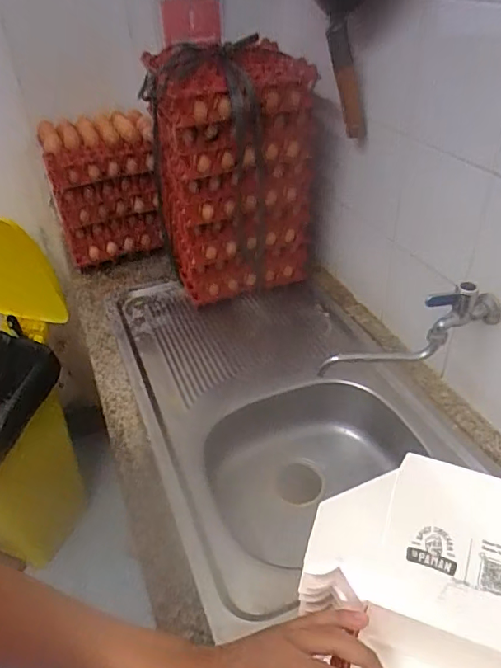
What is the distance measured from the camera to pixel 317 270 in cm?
126.8

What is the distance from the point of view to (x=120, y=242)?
1364mm

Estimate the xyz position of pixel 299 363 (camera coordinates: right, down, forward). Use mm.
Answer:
(104, 62, 1087)

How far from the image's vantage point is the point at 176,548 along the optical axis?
0.74 m

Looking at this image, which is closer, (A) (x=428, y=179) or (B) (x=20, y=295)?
(A) (x=428, y=179)

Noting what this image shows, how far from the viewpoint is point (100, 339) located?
3.752 feet

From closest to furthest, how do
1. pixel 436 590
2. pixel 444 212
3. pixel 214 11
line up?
pixel 436 590, pixel 444 212, pixel 214 11

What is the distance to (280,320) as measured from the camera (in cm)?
121.7

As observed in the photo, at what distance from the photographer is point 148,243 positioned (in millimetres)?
1401

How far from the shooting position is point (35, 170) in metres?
1.46

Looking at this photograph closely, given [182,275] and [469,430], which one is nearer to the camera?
[469,430]

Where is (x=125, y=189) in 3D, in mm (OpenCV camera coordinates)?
(-327, -379, 1335)

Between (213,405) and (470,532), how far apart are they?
65.0 cm

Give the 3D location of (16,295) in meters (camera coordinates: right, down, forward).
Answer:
(-0.652, -0.107, 1.423)

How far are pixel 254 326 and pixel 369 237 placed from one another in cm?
33.9

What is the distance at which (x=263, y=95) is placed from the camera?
103.3 cm

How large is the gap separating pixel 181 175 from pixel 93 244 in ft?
1.40

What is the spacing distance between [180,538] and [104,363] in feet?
1.48

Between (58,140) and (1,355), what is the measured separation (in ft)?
2.18

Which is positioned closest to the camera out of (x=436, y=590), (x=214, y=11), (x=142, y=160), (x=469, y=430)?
(x=436, y=590)

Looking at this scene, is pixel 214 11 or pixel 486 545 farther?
pixel 214 11

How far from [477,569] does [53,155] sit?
125.3cm

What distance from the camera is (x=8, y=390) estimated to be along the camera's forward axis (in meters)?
1.50
